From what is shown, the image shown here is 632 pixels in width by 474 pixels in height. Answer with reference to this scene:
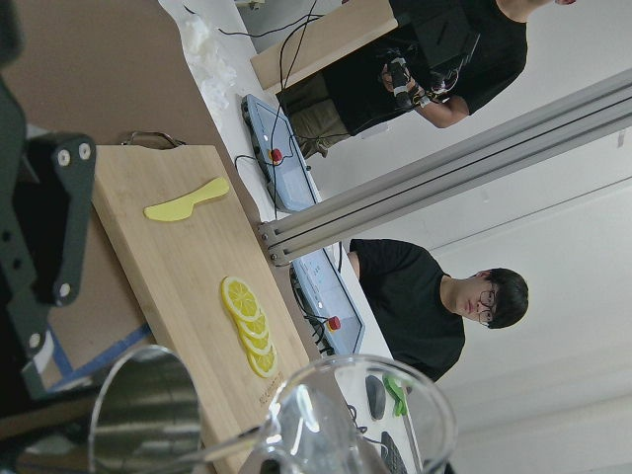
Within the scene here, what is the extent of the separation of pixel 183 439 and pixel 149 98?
49.3cm

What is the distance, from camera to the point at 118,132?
0.478 metres

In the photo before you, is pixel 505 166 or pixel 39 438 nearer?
pixel 39 438

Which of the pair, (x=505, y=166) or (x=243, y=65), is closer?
(x=505, y=166)

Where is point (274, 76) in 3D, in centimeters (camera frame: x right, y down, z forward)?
(-11.8, -43.6, 125.3)

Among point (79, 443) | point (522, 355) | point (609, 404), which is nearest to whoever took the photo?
point (79, 443)

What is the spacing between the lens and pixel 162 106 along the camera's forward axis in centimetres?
57.2

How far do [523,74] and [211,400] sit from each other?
91.92 inches

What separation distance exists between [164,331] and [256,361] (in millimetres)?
134

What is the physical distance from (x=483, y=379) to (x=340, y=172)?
145.7 cm

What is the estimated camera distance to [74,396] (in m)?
0.122

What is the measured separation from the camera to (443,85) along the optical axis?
1198mm

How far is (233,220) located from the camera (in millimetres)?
590

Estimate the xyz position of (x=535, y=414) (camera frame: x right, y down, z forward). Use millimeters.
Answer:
(1117, 915, 2331)

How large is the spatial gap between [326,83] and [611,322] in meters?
1.990

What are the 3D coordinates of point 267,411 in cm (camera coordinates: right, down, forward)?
(-5.5, 19.2, 49.9)

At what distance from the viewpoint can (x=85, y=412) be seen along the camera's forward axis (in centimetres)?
11.5

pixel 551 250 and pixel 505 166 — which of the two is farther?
pixel 551 250

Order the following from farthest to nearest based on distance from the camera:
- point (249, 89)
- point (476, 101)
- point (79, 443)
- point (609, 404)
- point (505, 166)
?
point (609, 404)
point (476, 101)
point (249, 89)
point (505, 166)
point (79, 443)

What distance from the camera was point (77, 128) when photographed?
426 millimetres

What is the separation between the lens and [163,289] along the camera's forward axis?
42.4 centimetres

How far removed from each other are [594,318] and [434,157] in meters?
2.315

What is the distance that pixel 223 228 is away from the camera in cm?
56.0
